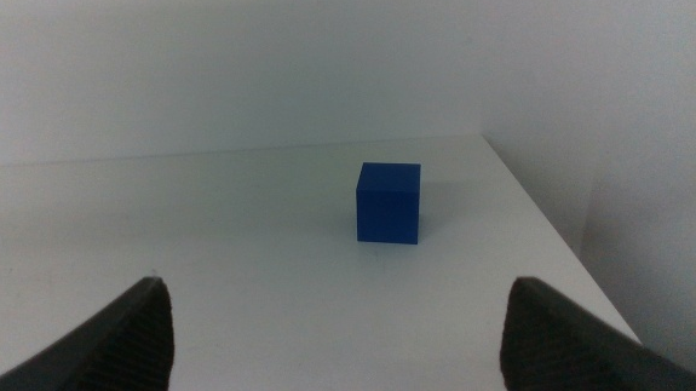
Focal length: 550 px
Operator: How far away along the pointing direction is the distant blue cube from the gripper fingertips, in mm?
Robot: about 308 mm
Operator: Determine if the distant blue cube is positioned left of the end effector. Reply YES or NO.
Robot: NO
